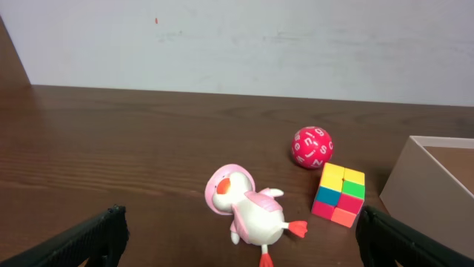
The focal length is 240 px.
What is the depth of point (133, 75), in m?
0.585
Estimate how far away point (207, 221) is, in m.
0.289
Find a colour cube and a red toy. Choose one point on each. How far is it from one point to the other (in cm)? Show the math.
Colour cube: at (338, 203), depth: about 27.8 cm
Red toy: at (312, 145), depth: about 34.5 cm
Gap across the image: about 6.5 cm
Depth gap = 34.5 - 27.8 = 6.7 cm
Total distance = sqrt(gap across the image^2 + depth gap^2) = sqrt(6.5^2 + 6.7^2) = 9.3 cm
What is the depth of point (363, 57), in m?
0.551
